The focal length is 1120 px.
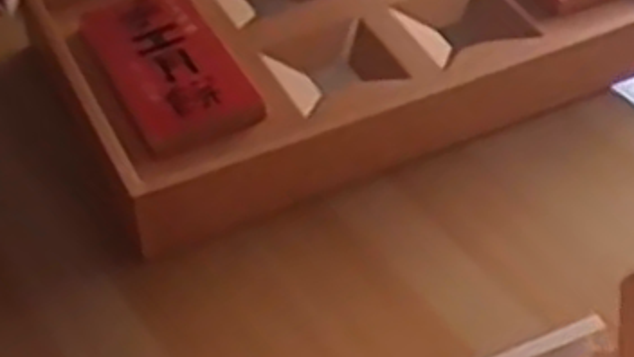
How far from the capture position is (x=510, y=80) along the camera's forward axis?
2.612ft

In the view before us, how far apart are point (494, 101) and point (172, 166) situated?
236 millimetres

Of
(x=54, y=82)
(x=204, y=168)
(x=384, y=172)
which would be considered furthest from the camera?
(x=54, y=82)

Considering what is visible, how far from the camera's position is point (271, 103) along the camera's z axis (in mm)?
792

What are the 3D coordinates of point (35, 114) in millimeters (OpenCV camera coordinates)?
(-239, -54, 933)

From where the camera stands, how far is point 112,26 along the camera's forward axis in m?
0.847

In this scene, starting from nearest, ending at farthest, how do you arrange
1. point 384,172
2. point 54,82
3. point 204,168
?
1. point 204,168
2. point 384,172
3. point 54,82

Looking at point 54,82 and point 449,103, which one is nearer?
point 449,103

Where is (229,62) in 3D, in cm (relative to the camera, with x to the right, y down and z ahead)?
(-6.3, -8.3, 79.8)

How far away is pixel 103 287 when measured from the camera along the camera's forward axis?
70.7 centimetres

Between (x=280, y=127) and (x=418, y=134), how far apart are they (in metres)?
0.100

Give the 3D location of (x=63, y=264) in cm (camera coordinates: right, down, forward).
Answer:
(-16.5, 5.6, 72.2)

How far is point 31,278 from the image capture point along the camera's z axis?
709 millimetres

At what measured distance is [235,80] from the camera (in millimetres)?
791

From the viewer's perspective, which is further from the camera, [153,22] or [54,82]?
[54,82]

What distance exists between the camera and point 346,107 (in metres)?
0.780

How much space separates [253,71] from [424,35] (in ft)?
0.466

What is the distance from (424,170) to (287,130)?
0.340ft

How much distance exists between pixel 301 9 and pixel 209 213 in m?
0.229

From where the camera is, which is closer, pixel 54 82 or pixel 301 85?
pixel 301 85

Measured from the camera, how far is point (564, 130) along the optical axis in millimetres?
810

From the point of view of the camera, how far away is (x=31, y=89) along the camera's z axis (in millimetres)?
937

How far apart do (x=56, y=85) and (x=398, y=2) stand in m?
0.295
